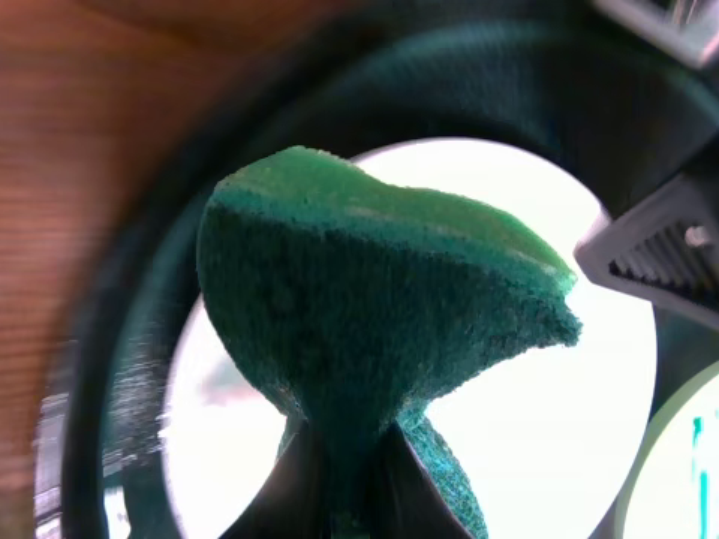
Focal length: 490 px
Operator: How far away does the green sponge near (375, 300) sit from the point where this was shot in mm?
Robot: 80 millimeters
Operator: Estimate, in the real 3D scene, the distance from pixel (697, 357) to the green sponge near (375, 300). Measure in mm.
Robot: 213 millimeters
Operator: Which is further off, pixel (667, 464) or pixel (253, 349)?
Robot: pixel (667, 464)
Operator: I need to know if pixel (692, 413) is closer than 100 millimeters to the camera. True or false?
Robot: false
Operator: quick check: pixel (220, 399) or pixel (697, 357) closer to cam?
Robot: pixel (220, 399)
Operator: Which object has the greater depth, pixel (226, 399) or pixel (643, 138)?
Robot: pixel (643, 138)
